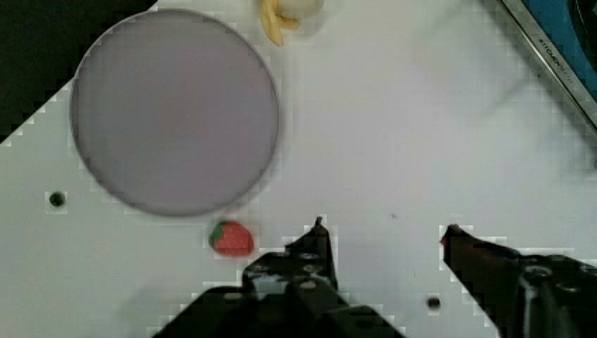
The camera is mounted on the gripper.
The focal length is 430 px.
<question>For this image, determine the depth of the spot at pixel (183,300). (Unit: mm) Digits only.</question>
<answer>542</answer>
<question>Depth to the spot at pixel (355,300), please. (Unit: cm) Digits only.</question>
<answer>53.5</answer>
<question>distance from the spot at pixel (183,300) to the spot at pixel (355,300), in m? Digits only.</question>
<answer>0.213</answer>
